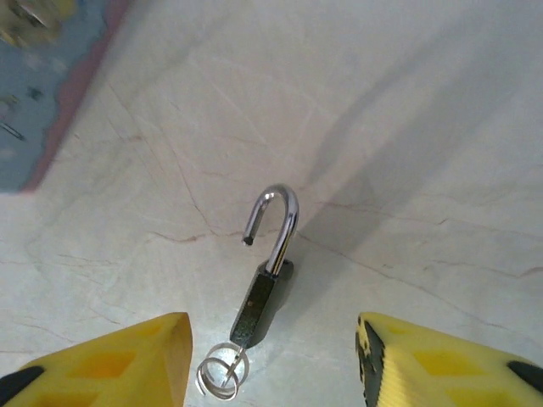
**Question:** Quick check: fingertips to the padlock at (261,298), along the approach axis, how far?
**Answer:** 0.026 metres

